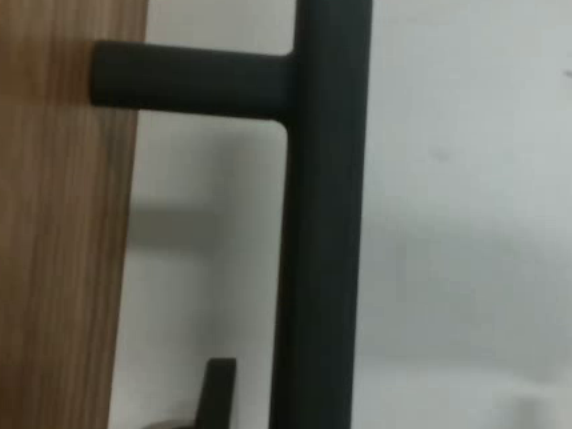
Question: Estimate the camera's range to the point at 396,341. Answer in centimetres. Answer in a sentence.
Answer: The camera sees the point at 396,341 at a depth of 23.7cm.

Question: Camera-to-point at 520,187 range (centimetres)? Answer in a sentence.
Answer: The photo places the point at 520,187 at a depth of 24.1cm.

Question: What is the depth value of the point at 420,11 (centimetres)? Tell me briefly.
Answer: The point at 420,11 is at a depth of 24.5cm.

Question: Between the point at 520,187 and the point at 534,395, what's the distance (centimetres)? Answer in a sentence.
Answer: In the real scene, the point at 520,187 and the point at 534,395 are separated by 6.1cm, point to point.

Question: distance camera the point at 534,395
Answer in centimetres. Answer in a sentence.
Answer: The distance from the camera to the point at 534,395 comes out to 23.7cm.

Question: How far off is the point at 144,392 from whoever took this picture (centimetres)? Answer in a sentence.
Answer: The photo places the point at 144,392 at a depth of 23.1cm.

